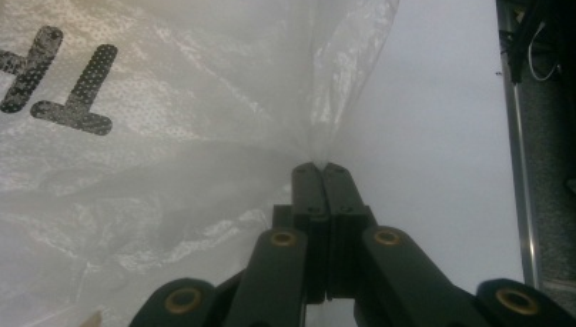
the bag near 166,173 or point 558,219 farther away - Point 558,219
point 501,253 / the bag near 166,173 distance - 0.149 meters
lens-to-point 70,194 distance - 0.115 meters
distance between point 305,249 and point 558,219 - 1.140 meters
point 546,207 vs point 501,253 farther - Point 546,207
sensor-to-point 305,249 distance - 0.067 meters
